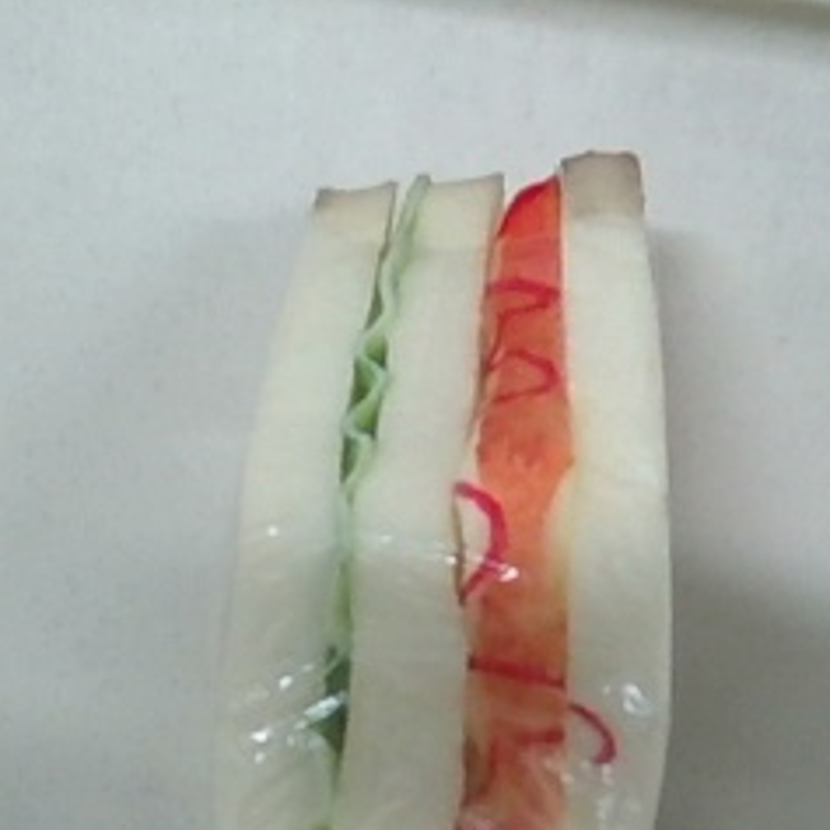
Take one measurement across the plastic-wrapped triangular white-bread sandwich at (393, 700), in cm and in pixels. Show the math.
Actual size ≈ 4.9 cm
Endpoints: (225, 700), (667, 700)
Apparent size = 667 - 225 = 442 px
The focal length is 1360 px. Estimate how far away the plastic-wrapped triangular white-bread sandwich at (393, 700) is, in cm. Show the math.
Distance = focal length · actual size / apparent size = 1360 · 4.9 / 442 = 15.1 cm
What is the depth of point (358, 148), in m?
0.214
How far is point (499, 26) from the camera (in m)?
0.210
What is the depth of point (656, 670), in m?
0.149
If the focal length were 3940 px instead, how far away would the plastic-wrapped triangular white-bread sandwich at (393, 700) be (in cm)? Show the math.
Distance = focal length · actual size / apparent size = 3940 · 4.9 / 442 = 43.7 cm
